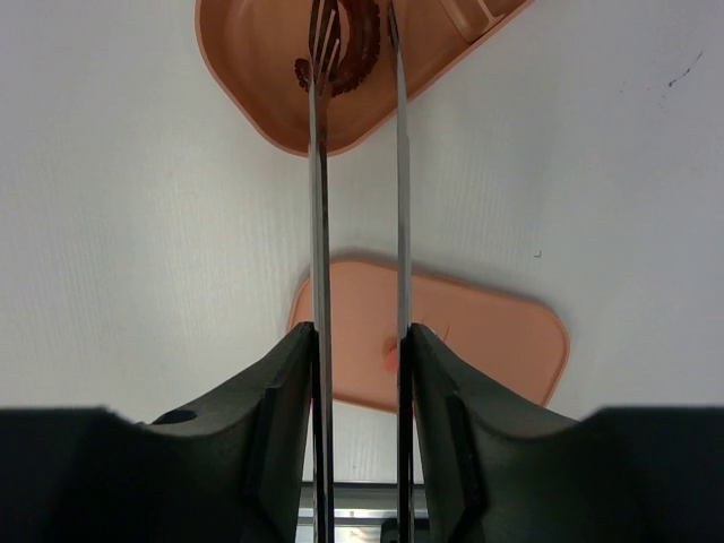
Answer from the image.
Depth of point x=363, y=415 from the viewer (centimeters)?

about 32.3 centimeters

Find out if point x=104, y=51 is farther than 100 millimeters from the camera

yep

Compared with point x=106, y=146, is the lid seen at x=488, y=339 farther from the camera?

yep

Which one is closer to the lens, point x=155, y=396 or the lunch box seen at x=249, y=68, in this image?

the lunch box seen at x=249, y=68

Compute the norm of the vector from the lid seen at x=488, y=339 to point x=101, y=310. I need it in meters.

about 0.260 meters

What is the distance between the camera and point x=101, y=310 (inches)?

about 11.5 inches

